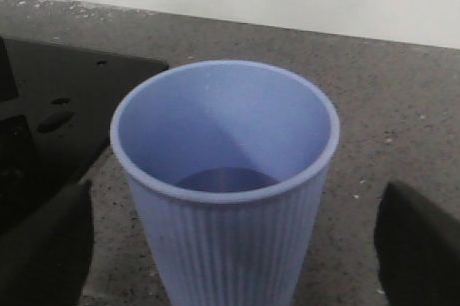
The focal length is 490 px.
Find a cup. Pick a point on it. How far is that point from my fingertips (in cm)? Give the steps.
Where the fingertips would meet: at (248, 218), depth ≈ 11.7 cm
Cup: at (223, 196), depth ≈ 15.1 cm
Forward = object depth - fingertip depth = 15.1 - 11.7 = 3.4 cm
Right of the fingertips ≈ -0.6 cm
Down from the fingertips ≈ 0.3 cm
Total distance = sqrt(forward^2 + right^2 + down^2) = sqrt(3.4^2 + (-0.6)^2 + 0.3^2) = 3.5 cm
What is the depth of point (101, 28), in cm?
46.8
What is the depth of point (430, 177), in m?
0.31
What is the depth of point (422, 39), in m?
0.45
